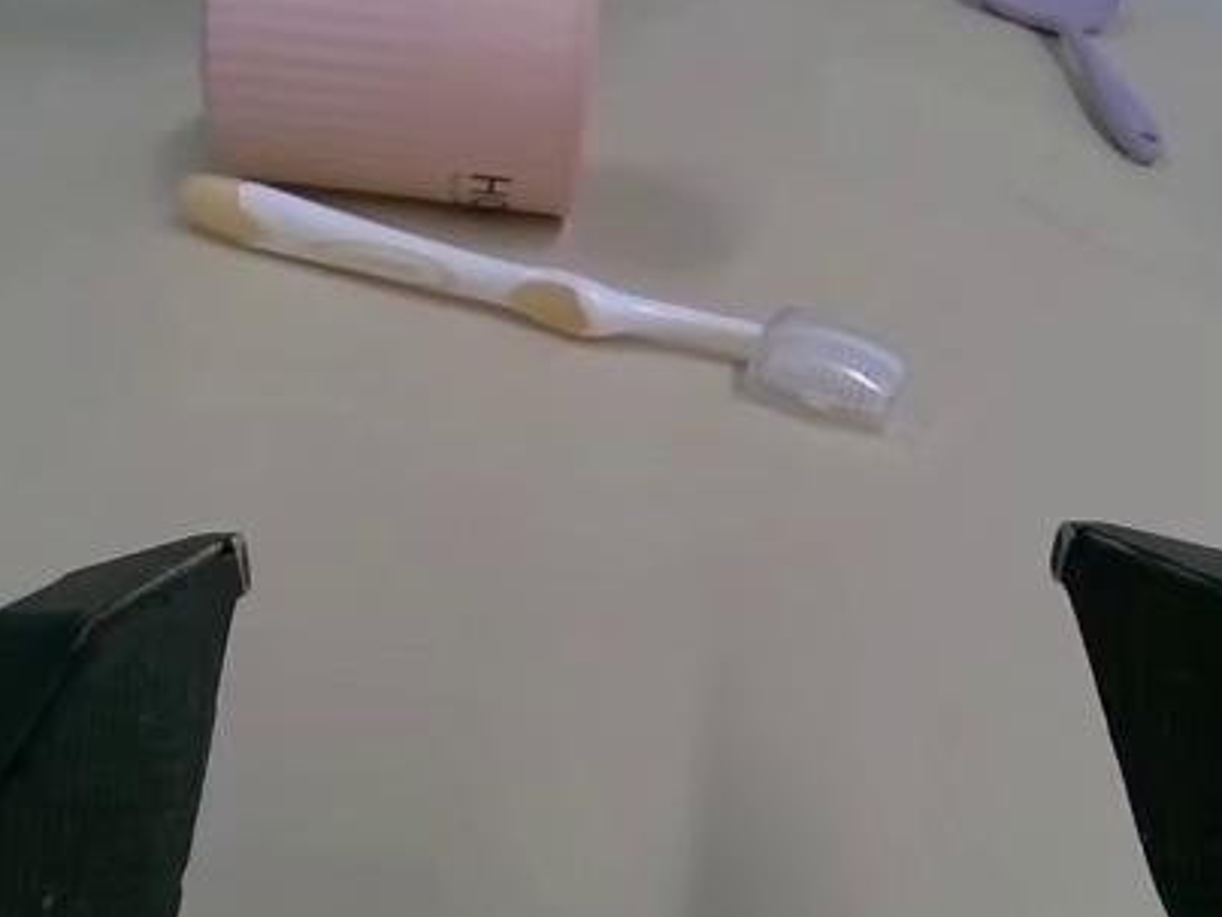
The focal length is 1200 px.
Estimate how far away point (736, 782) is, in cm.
18.2
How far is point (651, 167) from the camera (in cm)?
38.7
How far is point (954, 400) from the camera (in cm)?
29.0
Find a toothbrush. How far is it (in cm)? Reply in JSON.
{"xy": [800, 361], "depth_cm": 27.3}
